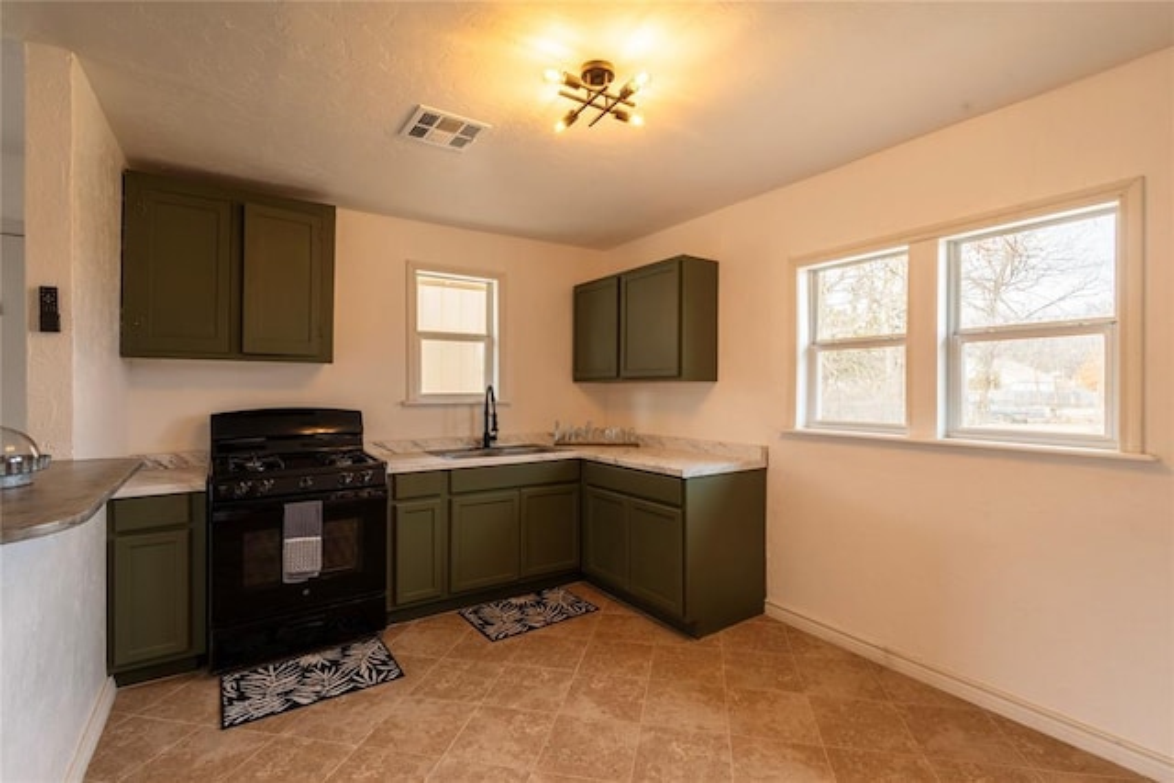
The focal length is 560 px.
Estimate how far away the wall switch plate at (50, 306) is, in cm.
199.2
